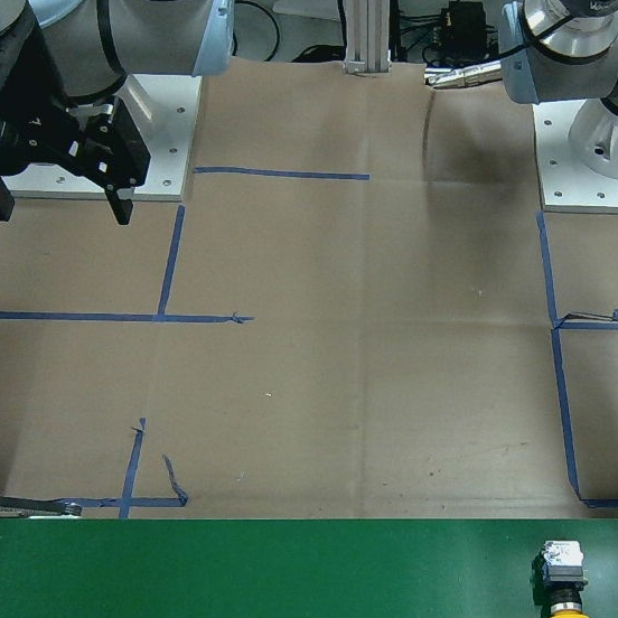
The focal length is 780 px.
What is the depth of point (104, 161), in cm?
56.7
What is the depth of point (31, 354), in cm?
93.2
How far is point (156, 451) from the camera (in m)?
0.874
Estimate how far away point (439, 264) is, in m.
1.036
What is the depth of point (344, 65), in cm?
117.7
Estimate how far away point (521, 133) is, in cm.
114.4
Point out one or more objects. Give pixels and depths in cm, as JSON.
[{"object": "aluminium frame post", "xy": [367, 0], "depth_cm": 108.9}]
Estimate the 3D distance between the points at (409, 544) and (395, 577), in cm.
3.5
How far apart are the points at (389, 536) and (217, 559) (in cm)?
16.5
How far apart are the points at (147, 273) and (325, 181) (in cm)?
27.4
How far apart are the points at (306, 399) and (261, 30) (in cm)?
177.5
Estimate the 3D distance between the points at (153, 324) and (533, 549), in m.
0.531
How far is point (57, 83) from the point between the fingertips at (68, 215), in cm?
13.1
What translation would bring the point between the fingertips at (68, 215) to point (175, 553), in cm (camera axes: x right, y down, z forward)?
3.8, 29.3, 14.0
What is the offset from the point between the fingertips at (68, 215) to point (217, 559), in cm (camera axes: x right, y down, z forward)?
7.9, 29.8, 14.0
